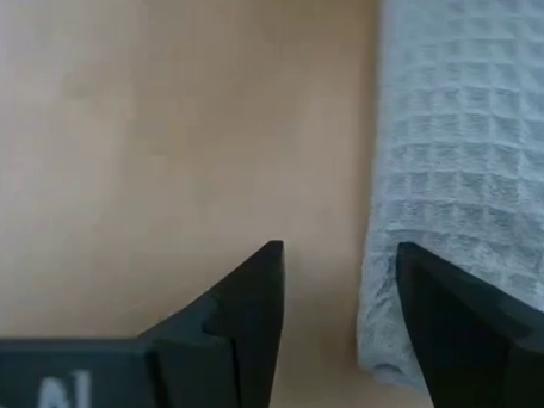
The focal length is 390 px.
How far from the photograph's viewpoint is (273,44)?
12.4 cm

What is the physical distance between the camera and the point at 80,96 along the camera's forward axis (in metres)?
0.107

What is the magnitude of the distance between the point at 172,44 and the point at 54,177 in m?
0.050

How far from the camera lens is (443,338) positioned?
0.243ft

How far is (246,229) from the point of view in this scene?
0.109 meters

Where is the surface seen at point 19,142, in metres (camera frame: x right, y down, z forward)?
(-0.063, -0.016, 0.102)

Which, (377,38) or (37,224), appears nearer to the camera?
(37,224)

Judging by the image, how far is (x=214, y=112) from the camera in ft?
0.377

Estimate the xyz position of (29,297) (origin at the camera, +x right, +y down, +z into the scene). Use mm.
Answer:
(-57, 22, 95)

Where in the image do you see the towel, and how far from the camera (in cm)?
[492,165], 10.5 cm

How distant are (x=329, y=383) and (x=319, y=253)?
0.116 feet

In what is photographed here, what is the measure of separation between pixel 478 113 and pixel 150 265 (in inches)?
3.97

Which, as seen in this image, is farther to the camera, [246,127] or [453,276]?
[246,127]

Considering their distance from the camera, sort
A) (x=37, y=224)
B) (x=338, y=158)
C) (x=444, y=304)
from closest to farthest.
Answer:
(x=444, y=304)
(x=37, y=224)
(x=338, y=158)

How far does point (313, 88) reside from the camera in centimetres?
12.4

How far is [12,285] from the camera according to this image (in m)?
0.094

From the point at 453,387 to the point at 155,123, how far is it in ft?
0.316

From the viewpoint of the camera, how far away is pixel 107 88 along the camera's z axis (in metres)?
0.109
